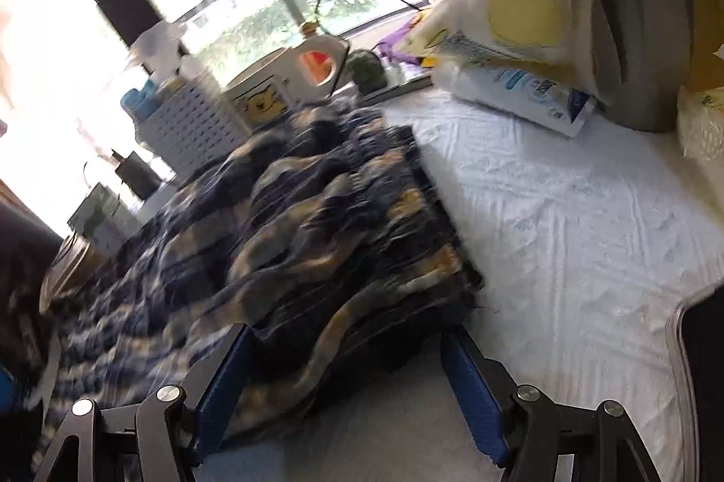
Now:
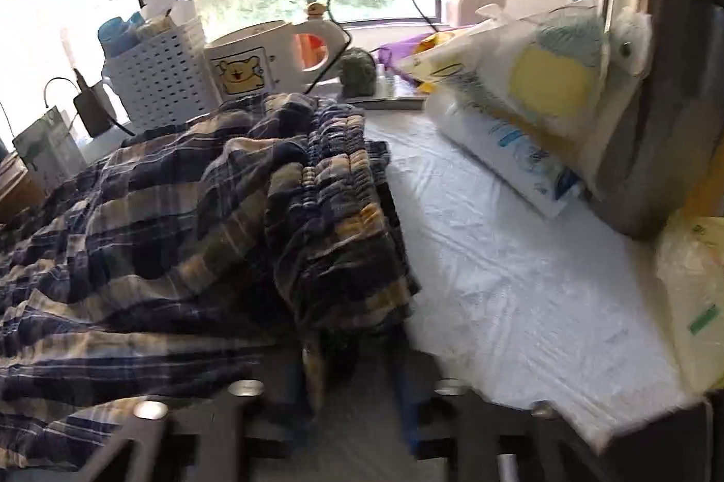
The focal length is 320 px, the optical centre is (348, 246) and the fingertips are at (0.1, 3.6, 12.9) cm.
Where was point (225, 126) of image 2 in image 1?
[259, 145]
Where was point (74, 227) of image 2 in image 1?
[147, 270]
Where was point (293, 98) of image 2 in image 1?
[317, 114]
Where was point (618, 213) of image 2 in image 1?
[631, 113]
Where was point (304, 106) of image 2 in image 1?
[329, 120]
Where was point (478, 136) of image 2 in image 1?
[487, 88]
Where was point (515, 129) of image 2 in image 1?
[516, 70]
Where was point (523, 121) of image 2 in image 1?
[519, 60]
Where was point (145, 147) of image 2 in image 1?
[197, 184]
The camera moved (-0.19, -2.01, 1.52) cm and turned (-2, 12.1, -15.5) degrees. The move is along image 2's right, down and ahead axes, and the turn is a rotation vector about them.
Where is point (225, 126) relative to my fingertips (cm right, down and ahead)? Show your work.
Match in image 1: (259, 145)
Lens distortion: too large to triangulate
Depth by eye ≈ 13.8 cm
Right of the camera ≈ -5.9 cm
Down from the camera ≈ -5.8 cm
From the fingertips = (right, down, depth) - fingertips = (-5.9, -5.8, 13.8) - (0.1, 3.6, 12.9) = (-6.0, -9.4, 0.9) cm
Between the fingers? no
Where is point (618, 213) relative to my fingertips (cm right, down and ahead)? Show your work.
Match in image 1: (631, 113)
Lens distortion: too large to triangulate
Depth by eye ≈ 13.6 cm
Right of the camera ≈ 15.8 cm
Down from the camera ≈ -1.9 cm
From the fingertips = (right, down, depth) - fingertips = (15.8, -1.9, 13.6) - (0.1, 3.6, 12.9) = (15.7, -5.5, 0.7) cm
Between the fingers? no
